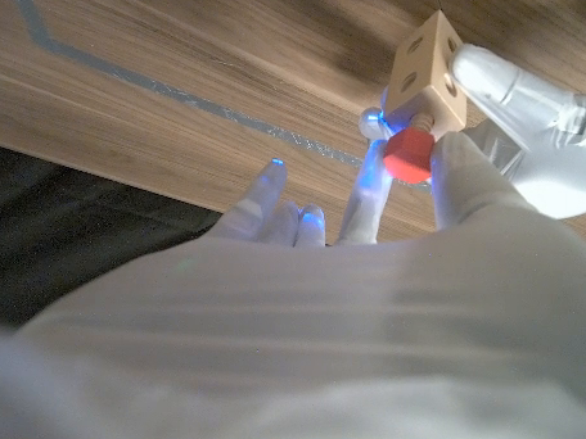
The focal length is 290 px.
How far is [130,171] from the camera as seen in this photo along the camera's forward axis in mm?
524

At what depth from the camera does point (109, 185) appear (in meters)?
0.559

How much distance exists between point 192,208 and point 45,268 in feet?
0.746

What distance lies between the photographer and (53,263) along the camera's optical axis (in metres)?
0.499

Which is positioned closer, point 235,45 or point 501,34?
point 501,34

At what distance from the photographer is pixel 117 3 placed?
0.971 ft

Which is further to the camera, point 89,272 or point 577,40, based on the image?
point 89,272

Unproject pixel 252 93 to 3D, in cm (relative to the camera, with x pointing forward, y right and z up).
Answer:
(34.7, -4.5, 13.7)

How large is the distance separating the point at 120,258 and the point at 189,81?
32.2cm

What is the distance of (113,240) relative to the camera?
0.532m

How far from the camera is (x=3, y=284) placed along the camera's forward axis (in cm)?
47.5

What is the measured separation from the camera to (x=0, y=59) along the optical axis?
1.241 ft

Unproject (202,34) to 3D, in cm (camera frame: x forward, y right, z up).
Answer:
(30.3, -8.7, 17.1)

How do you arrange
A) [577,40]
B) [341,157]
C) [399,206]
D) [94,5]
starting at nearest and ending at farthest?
1. [577,40]
2. [94,5]
3. [341,157]
4. [399,206]

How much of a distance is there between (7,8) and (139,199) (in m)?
0.287

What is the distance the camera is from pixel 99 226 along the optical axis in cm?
53.5

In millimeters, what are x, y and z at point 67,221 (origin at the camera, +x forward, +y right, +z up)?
(526, -369, -4)

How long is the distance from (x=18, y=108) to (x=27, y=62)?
10.0cm

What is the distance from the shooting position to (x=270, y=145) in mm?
413

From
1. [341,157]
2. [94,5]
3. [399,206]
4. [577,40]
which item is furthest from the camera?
[399,206]

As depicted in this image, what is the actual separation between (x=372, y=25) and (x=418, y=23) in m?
0.041

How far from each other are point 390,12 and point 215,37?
0.171 metres

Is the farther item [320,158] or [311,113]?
[320,158]
